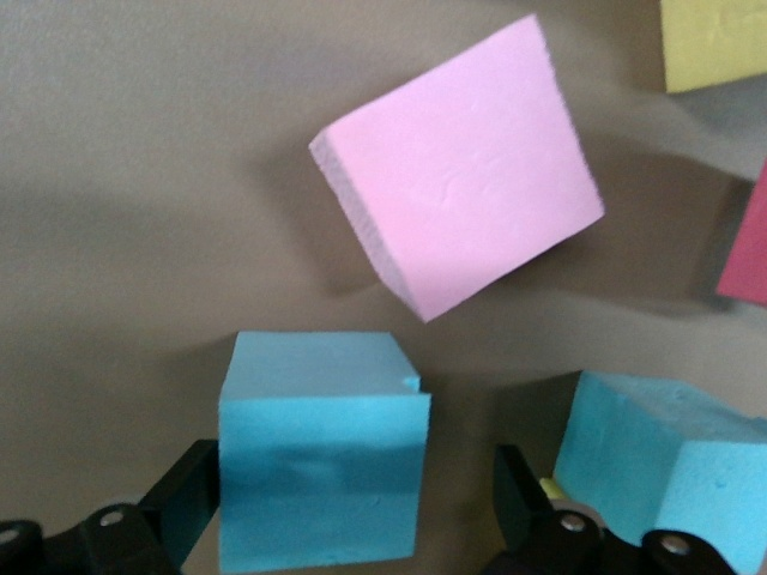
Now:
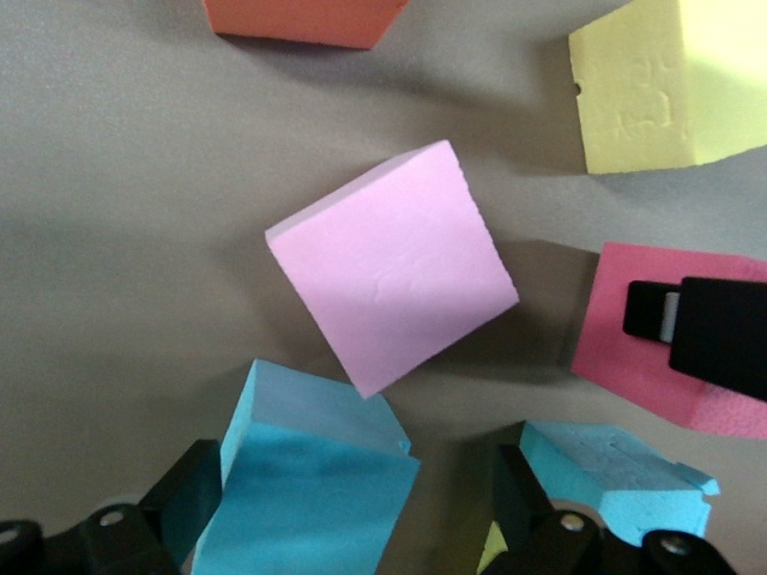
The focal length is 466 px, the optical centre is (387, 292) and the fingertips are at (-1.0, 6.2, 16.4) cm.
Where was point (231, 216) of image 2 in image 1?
[271, 127]
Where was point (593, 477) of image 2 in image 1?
[667, 426]
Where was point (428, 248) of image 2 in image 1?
[505, 146]
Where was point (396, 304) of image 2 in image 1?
[465, 211]
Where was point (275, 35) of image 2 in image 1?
out of view
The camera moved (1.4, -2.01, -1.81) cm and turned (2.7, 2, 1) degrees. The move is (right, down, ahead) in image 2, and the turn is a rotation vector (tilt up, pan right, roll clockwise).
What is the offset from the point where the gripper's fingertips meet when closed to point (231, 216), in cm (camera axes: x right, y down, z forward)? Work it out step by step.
In image 1: (271, 127)
Lens distortion: small
Corrected for the turn = (271, 127) rotated by (-2.7, -2, -1) degrees = (253, 152)
Shift in y = 152 − 216 = -64 px
Pixels from centre = 152 − 292 = -140 px
Depth = (focal length × move down − pixels from centre × move ahead) ÷ shift = (466 × (-2.01) − (-140) × (-1.81)) ÷ (-64) = (-936.66 − 253.4) ÷ (-64) = -1190.06 ÷ (-64) = 18.6 cm
Right of the camera = (x − centre x) × depth ÷ focal length = (231 − 387) × 18.6 ÷ 466 = -6.2 cm
Down from the camera = (y − centre y) × depth ÷ focal length = (216 − 292) × 18.6 ÷ 466 = -3.0 cm
From the fingertips = (right, down, depth) − fingertips = (-6.2, -3.0, 18.6) − (-1.0, 6.2, 16.4) = (-5.2, -9.2, 2.2) cm
Between the fingers? no
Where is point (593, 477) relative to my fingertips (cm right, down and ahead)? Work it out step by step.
In image 1: (667, 426)
Lens distortion: small
Corrected for the turn = (667, 426) rotated by (-2.7, -2, -1) degrees = (652, 442)
Shift in x = 652 − 593 = 59 px
Pixels from centre = 652 − 387 = 265 px
Depth = (focal length × move right − pixels from centre × move ahead) ÷ shift = (466 × 1.4 − 265 × (-1.81)) ÷ 59 = (652.4 − (-479.65)) ÷ 59 = 1132.05 ÷ 59 = 19.2 cm
Right of the camera = (x − centre x) × depth ÷ focal length = (593 − 387) × 19.2 ÷ 466 = 8.5 cm
Down from the camera = (y − centre y) × depth ÷ focal length = (477 − 292) × 19.2 ÷ 466 = 7.6 cm
From the fingertips = (right, down, depth) − fingertips = (8.5, 7.6, 19.2) − (-1.0, 6.2, 16.4) = (9.5, 1.4, 2.8) cm
Between the fingers? no
